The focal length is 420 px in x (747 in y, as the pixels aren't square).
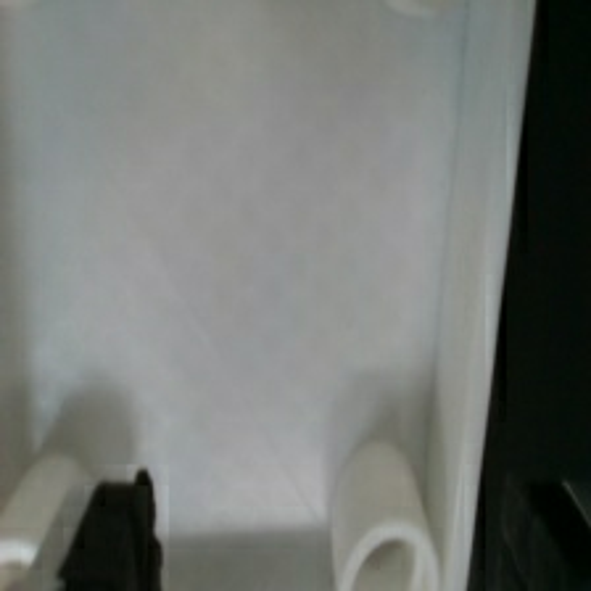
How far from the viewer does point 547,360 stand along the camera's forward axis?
158 millimetres

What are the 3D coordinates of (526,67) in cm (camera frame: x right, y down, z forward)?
(7.5, -4.1, 13.8)

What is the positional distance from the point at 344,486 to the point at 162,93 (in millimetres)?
96

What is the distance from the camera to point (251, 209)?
5.33 inches

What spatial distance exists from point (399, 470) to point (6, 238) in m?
0.134

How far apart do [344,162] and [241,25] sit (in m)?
0.040

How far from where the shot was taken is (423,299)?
145mm

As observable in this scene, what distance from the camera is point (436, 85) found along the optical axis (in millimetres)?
135

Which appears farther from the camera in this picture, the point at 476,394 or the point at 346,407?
the point at 346,407

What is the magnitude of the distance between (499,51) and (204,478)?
0.129 meters

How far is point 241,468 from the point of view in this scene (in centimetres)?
14.9

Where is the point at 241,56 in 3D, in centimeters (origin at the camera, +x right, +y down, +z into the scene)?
(-1.8, -4.1, 12.9)

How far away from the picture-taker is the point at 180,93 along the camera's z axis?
0.129 metres

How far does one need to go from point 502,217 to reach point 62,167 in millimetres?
143

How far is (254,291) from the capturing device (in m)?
0.140

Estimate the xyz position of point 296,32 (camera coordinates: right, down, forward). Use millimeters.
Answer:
(-1, -45, 130)

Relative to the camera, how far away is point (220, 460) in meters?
0.148

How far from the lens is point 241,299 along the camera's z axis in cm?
14.0

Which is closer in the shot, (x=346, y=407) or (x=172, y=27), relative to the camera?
(x=172, y=27)

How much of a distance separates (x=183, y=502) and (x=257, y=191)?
68mm
